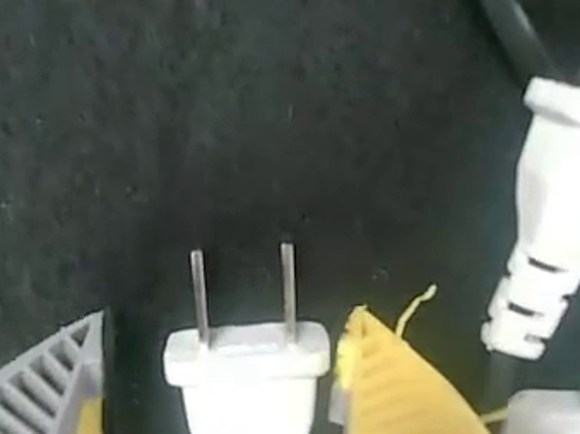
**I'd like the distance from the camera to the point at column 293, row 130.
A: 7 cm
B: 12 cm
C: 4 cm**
B

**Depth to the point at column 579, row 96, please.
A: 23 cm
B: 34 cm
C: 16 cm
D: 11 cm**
D

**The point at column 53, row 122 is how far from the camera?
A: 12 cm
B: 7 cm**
A

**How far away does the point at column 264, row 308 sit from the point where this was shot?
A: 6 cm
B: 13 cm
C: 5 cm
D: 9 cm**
B

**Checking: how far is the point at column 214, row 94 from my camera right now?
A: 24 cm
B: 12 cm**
B

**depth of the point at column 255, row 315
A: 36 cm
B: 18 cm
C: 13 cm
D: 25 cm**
C

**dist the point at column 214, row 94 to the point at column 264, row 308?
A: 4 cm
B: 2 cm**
A

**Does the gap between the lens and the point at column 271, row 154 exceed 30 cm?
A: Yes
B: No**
B

